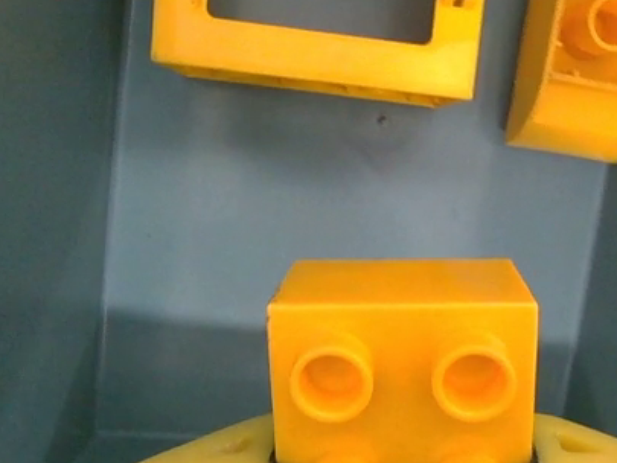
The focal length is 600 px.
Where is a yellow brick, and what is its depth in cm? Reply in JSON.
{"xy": [402, 361], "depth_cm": 6.8}
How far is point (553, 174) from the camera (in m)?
0.17
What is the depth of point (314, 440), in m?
0.07
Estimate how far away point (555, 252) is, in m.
0.17
